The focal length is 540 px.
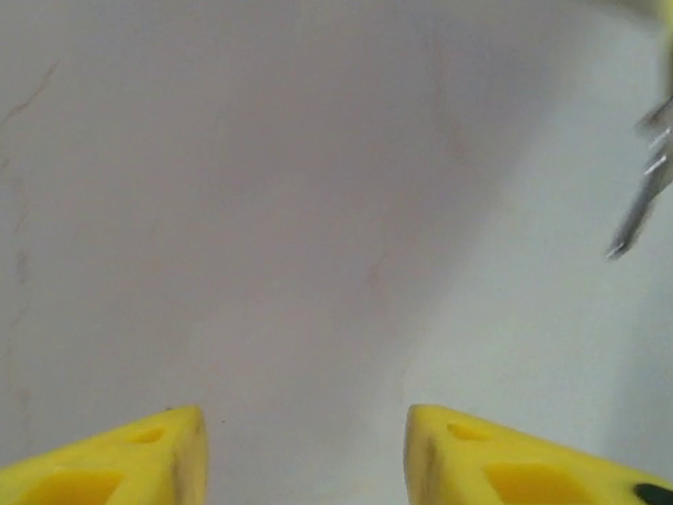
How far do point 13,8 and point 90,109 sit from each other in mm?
100

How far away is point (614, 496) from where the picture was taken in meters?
0.065

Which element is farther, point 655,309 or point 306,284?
point 655,309

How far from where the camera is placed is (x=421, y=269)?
0.287m

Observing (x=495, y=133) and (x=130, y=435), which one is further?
(x=495, y=133)

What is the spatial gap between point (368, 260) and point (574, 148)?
189mm

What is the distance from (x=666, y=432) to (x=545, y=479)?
242 millimetres

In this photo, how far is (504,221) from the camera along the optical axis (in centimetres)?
32.1

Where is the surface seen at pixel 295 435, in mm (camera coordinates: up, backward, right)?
(-75, -224, -17)

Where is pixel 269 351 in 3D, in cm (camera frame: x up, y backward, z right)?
(-4.4, -24.1, -3.0)

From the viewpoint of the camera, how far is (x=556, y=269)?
12.24 inches

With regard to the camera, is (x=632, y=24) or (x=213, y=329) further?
(x=632, y=24)

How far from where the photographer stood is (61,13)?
324 mm

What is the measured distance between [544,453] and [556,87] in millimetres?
393

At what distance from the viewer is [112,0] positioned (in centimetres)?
34.3

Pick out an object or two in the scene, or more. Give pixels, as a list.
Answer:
- thin metal key [648,185]

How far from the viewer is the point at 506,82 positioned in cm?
40.0

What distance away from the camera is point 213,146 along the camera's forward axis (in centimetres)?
29.6
